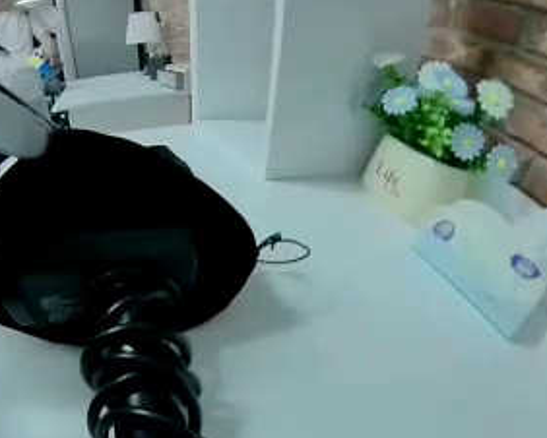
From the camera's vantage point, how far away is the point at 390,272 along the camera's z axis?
0.278 m

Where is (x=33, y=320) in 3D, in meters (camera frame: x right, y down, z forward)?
(-0.142, 0.054, 0.130)

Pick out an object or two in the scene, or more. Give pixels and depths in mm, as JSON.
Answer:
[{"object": "bag", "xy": [113, 212], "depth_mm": 145}, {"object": "hair dryer", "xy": [66, 289], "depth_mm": 132}]

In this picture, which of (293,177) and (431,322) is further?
(293,177)

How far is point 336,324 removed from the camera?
21.2 cm

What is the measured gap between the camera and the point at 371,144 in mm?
455

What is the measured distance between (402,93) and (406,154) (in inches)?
2.56

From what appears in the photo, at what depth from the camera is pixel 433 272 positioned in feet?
0.954

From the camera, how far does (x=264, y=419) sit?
0.141m

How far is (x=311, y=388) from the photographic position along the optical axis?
164mm

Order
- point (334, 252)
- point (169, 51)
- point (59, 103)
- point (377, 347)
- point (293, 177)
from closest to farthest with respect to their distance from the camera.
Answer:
1. point (377, 347)
2. point (334, 252)
3. point (293, 177)
4. point (59, 103)
5. point (169, 51)

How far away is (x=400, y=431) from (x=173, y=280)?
0.164 meters

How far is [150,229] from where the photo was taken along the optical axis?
5.99 inches

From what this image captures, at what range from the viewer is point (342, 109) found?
399mm

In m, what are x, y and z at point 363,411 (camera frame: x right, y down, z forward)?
(0.062, 0.109, 0.157)

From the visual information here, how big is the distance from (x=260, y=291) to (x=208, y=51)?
1.568ft

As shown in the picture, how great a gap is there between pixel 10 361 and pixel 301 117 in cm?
38.3

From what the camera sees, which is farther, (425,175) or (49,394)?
(425,175)
